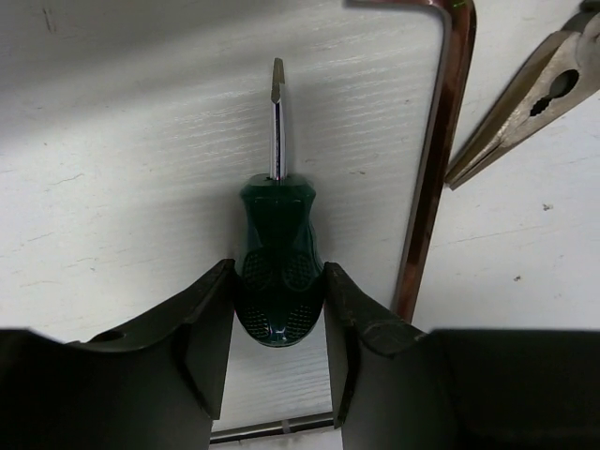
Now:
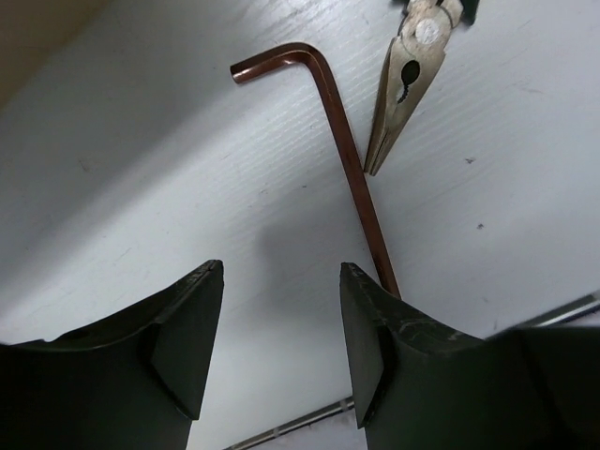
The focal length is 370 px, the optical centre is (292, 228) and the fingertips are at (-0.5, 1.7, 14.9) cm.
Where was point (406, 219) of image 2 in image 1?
[456, 250]
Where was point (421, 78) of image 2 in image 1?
[571, 95]
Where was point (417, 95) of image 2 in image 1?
[555, 113]
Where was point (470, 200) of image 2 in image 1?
[525, 249]
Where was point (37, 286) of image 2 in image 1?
out of view
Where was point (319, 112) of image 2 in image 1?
[425, 88]
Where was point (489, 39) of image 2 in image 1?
out of view
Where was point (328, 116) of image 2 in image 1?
[434, 97]
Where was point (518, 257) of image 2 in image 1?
[534, 318]
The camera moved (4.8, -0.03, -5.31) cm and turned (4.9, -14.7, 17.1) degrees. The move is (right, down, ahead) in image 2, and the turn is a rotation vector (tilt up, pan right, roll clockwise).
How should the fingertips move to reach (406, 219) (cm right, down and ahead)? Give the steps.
Match in image 1: (456, 250)
Lens distortion: small
Corrected for the turn = (456, 250) rotated by (-4.9, 14.7, -17.1) degrees = (591, 214)
Parallax in x = 591 - 406 = 185 px
Pixels from centre = 591 - 292 = 299 px
Depth = (focal length * move right - pixels from centre * move ahead) / parallax = (370 * 4.8 - 299 * (-5.31)) / 185 = (1776 - (-1587.69)) / 185 = 3363.69 / 185 = 18.2 cm
Right of the camera = (x - centre x) * depth / focal length = (406 - 292) * 18.2 / 370 = 5.6 cm
Down from the camera = (y - centre y) * depth / focal length = (219 - 228) * 18.2 / 370 = -0.4 cm
Offset = (right, down, depth) - fingertips = (5.6, -0.4, 18.2) - (-0.5, 1.7, 14.9) = (6.1, -2.1, 3.3) cm
Between the fingers? no
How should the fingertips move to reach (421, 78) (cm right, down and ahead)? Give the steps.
Match in image 1: (571, 95)
Lens distortion: small
Corrected for the turn = (571, 95) rotated by (-4.9, 14.7, -17.1) degrees = (675, -6)
Parallax in x = 675 - 421 = 254 px
Pixels from centre = 675 - 292 = 383 px
Depth = (focal length * move right - pixels from centre * move ahead) / parallax = (370 * 4.8 - 383 * (-5.31)) / 254 = (1776 - (-2033.73)) / 254 = 3809.73 / 254 = 15.0 cm
Right of the camera = (x - centre x) * depth / focal length = (421 - 292) * 15.0 / 370 = 5.2 cm
Down from the camera = (y - centre y) * depth / focal length = (78 - 228) * 15.0 / 370 = -6.1 cm
Offset = (right, down, depth) - fingertips = (5.2, -6.1, 15.0) - (-0.5, 1.7, 14.9) = (5.7, -7.8, 0.1) cm
Between the fingers? no
